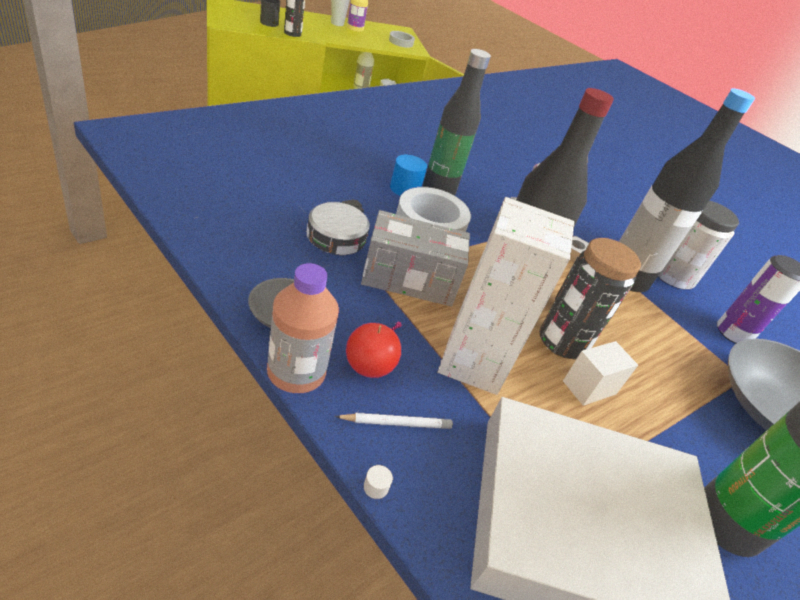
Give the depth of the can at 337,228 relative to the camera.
30.6 inches
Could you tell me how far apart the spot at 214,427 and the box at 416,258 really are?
44.1 inches
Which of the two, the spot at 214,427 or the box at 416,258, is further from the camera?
the spot at 214,427
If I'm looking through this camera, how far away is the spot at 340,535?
57.5 inches
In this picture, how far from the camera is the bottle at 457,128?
34.7 inches
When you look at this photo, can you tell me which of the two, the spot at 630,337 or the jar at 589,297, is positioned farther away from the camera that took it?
the spot at 630,337
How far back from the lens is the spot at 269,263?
29.5 inches
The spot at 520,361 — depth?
28.1 inches
